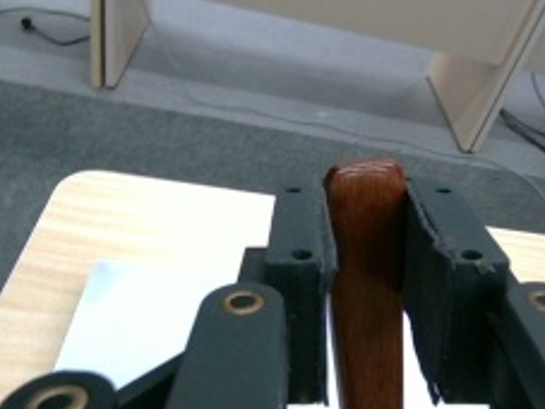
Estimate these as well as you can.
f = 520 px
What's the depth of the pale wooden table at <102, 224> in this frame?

Approximately 32.7 centimetres.

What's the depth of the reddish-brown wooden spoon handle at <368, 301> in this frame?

Approximately 9.2 centimetres.

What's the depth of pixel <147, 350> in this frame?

Approximately 24.8 centimetres.

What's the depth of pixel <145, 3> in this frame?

Approximately 183.6 centimetres.

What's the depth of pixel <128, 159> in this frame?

Approximately 138.7 centimetres.

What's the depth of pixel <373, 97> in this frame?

Approximately 194.2 centimetres.

